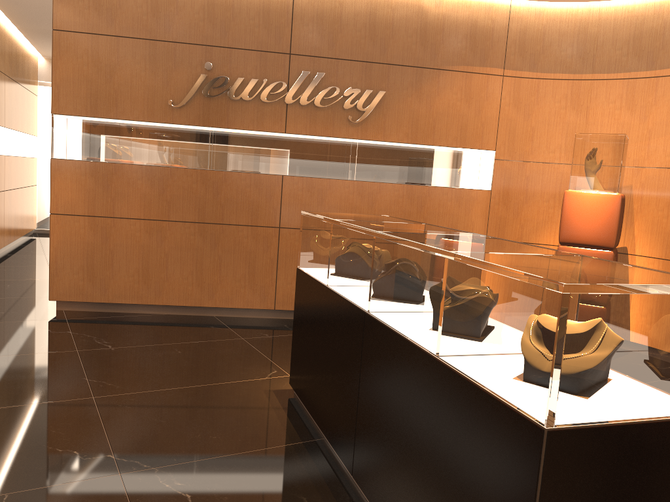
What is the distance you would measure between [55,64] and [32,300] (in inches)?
92.9

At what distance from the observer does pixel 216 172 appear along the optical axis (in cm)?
558

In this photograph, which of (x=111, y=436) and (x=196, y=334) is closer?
(x=111, y=436)

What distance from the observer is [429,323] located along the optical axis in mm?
2074

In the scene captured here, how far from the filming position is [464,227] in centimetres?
598

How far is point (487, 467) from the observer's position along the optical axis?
1.70 meters

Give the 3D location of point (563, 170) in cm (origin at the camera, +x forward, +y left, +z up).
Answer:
(587, -231, 82)

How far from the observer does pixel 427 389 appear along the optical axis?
2.06 meters

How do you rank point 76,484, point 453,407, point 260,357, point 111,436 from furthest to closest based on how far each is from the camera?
point 260,357 > point 111,436 > point 76,484 > point 453,407

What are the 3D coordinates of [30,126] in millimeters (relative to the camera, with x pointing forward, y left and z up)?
(10295, 5404, 2212)

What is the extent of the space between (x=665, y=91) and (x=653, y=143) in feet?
1.54

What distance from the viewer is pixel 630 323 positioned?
151 centimetres

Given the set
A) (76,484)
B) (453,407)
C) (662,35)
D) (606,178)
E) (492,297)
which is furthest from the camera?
(662,35)

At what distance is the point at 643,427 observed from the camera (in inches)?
61.7

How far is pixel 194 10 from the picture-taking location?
537cm

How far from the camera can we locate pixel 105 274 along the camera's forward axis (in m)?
5.57

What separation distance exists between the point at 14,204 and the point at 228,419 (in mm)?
7493

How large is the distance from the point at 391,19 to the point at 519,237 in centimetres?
254

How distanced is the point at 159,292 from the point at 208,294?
47cm

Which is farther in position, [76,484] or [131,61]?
[131,61]

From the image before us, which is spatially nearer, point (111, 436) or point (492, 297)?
point (492, 297)

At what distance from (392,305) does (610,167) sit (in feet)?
11.4

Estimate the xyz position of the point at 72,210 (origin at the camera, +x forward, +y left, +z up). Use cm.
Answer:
(545, 247, 38)
